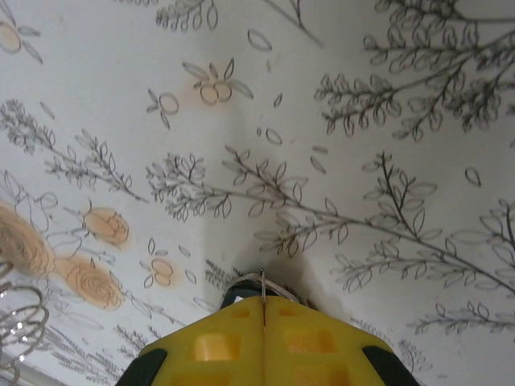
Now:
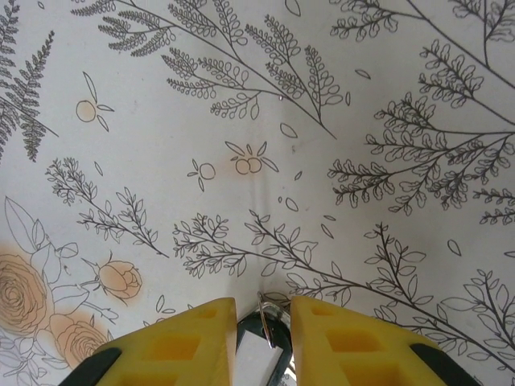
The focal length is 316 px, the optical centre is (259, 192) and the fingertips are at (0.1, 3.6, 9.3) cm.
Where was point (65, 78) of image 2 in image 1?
out of view
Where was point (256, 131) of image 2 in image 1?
[218, 45]
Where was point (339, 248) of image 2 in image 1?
[333, 184]
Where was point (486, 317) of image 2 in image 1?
[502, 249]
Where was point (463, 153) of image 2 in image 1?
[501, 53]
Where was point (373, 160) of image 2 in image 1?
[374, 72]
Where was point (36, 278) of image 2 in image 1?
[28, 227]
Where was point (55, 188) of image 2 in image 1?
[10, 137]
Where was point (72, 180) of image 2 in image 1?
[24, 126]
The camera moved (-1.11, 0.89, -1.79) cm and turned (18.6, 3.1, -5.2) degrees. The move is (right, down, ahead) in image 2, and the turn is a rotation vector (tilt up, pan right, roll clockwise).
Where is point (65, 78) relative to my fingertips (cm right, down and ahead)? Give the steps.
In image 1: out of view, so can't triangulate
Estimated depth ≈ 11.5 cm
Right of the camera = (x - centre x) × depth / focal length = (65 - 259) × 11.5 / 316 = -7.1 cm
Down from the camera = (y - centre y) × depth / focal length = (78 - 192) × 11.5 / 316 = -4.1 cm
Offset = (right, down, depth) - fingertips = (-7.1, -4.1, 11.5) - (0.1, 3.6, 9.3) = (-7.2, -7.7, 2.2) cm
Would closing now pinch that exact spot? no
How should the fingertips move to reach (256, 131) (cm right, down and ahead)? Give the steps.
In image 1: (218, 45)
Lens distortion: small
Corrected for the turn = (218, 45) rotated by (-18.6, -3.1, 5.2) degrees = (213, 153)
Parallax in x = 213 - 256 = -43 px
Pixels from centre = 213 - 259 = -46 px
Depth = (focal length × move right - pixels from centre × move ahead) / parallax = (316 × (-1.11) - (-46) × (-1.79)) / (-43) = (-350.76 - 82.34) / (-43) = -433.1 / (-43) = 10.1 cm
Right of the camera = (x - centre x) × depth / focal length = (256 - 259) × 10.1 / 316 = -0.1 cm
Down from the camera = (y - centre y) × depth / focal length = (131 - 192) × 10.1 / 316 = -1.9 cm
Offset = (right, down, depth) - fingertips = (-0.1, -1.9, 10.1) - (0.1, 3.6, 9.3) = (-0.2, -5.5, 0.8) cm
Would closing now pinch that exact spot? no
